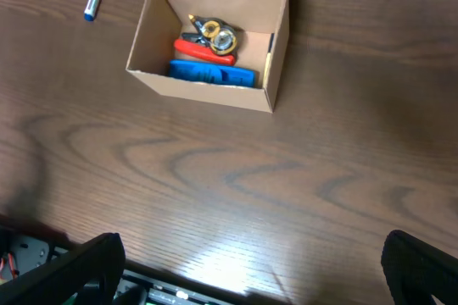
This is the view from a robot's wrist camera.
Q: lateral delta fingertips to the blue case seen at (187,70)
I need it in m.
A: 0.099 left
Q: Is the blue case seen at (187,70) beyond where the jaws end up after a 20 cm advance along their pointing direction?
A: Yes.
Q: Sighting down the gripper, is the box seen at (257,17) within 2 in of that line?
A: No.
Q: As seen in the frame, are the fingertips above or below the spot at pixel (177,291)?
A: Above.
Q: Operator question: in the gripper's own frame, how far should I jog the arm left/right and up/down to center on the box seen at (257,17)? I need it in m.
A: 0.008 right; 0.083 up
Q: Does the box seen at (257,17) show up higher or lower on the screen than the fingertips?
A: Higher.
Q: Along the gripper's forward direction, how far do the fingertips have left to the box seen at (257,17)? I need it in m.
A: 0.385
